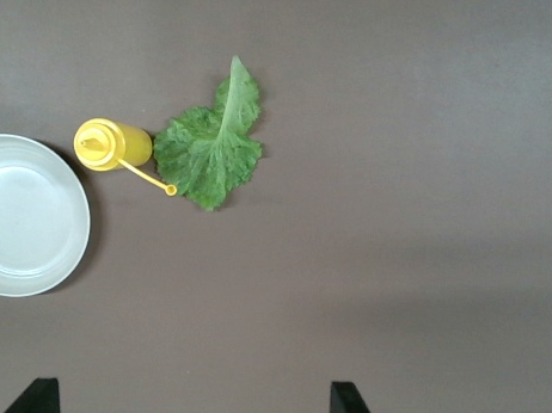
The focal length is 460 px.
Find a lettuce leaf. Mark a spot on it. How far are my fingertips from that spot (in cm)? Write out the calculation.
Where the fingertips would meet: pixel (199, 392), depth ~ 16.4 cm
Lettuce leaf: pixel (207, 155), depth ~ 54.3 cm
Forward = object depth - fingertip depth = 54.3 - 16.4 = 37.9 cm
Right of the fingertips ~ -1.6 cm
Down from the fingertips ~ -14.0 cm
Total distance = sqrt(forward**2 + right**2 + down**2) = sqrt(37.9**2 + (-1.6)**2 + (-14.0)**2) = 40.4 cm
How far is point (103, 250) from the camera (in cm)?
58.2
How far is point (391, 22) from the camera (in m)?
0.529
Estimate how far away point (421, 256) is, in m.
0.572
